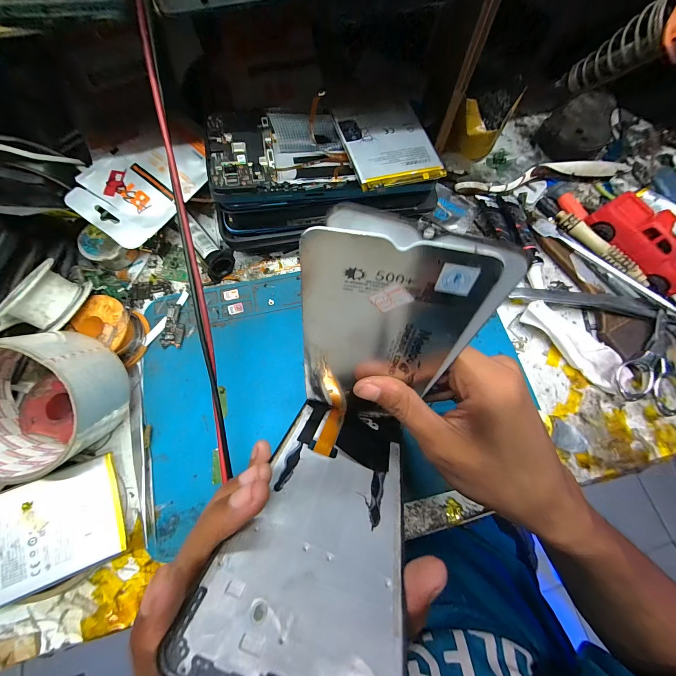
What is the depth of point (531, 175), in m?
0.28
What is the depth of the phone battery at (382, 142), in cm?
20.9
